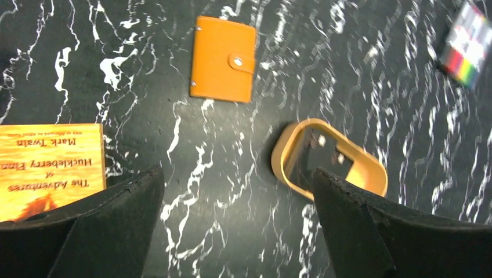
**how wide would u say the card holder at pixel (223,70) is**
8.3 centimeters

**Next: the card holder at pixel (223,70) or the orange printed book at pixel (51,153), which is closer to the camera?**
The orange printed book

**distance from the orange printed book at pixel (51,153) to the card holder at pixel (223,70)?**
22.1 centimeters

